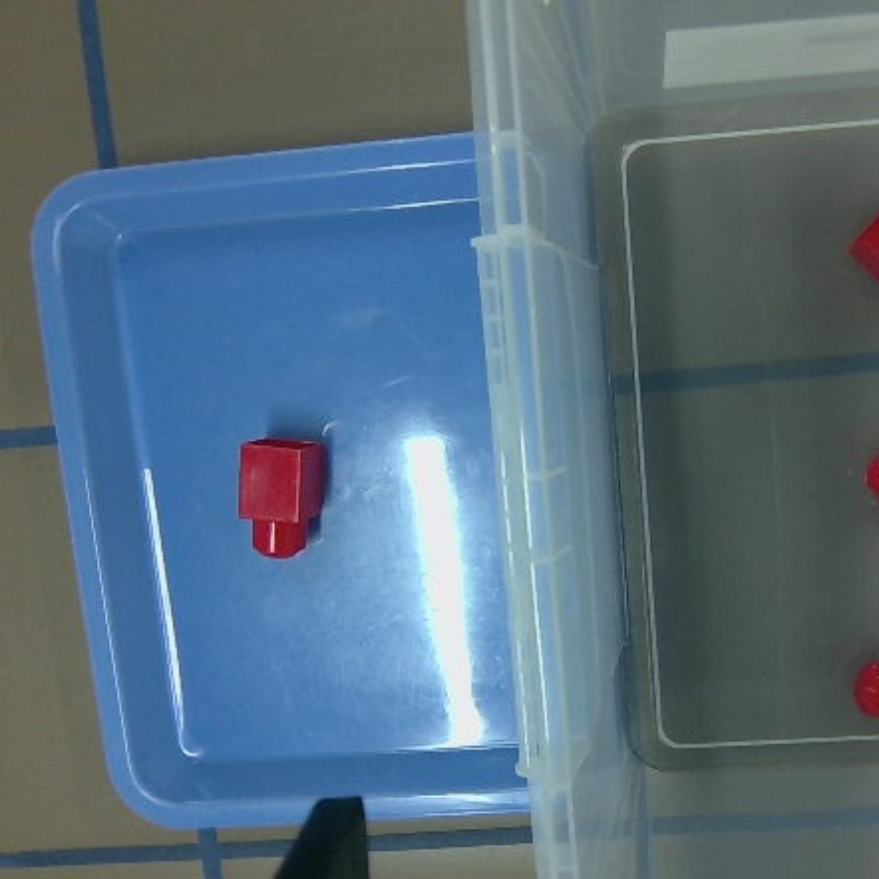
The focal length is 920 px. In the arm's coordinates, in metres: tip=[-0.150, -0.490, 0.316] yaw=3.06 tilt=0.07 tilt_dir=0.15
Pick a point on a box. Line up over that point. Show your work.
Box: pixel (776, 120)
Where the gripper would land: (638, 518)
Error right in the image ≈ 0.065 m
Error up in the image ≈ 0.194 m
Image right, in the arm's axes = (cos(yaw), sin(yaw)) = (cos(3.06), sin(3.06)) = (-0.997, 0.082)
Image up, in the arm's axes = (-sin(yaw), cos(yaw)) = (-0.082, -0.997)
Move = error right · image right + error up · image up = 0.065 · (-0.997, 0.082) + 0.194 · (-0.082, -0.997) = (-0.081, -0.188) m
New position = tip + move = (-0.150, -0.490) + (-0.081, -0.188) = (-0.231, -0.678) m
Length of the move = √((-0.081)² + (-0.188)²) = 0.205 m
Lined up before the move (within 0.02 m)? 0.205 ≥ 0.02, so no
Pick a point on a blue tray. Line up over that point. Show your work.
Blue tray: pixel (237, 299)
Where the gripper would land: (638, 518)
Error right in the image ≈ -0.206 m
Error up in the image ≈ 0.113 m
Image right, in the arm's axes = (cos(yaw), sin(yaw)) = (cos(3.06), sin(3.06)) = (-0.997, 0.082)
Image up, in the arm's axes = (-sin(yaw), cos(yaw)) = (-0.082, -0.997)
Move = error right · image right + error up · image up = -0.206 · (-0.997, 0.082) + 0.113 · (-0.082, -0.997) = (0.196, -0.130) m
New position = tip + move = (-0.150, -0.490) + (0.196, -0.130) = (0.046, -0.620) m
Length of the move = √(0.196² + (-0.130)²) = 0.235 m
Lined up before the move (within 0.02 m)? 0.235 ≥ 0.02, so no
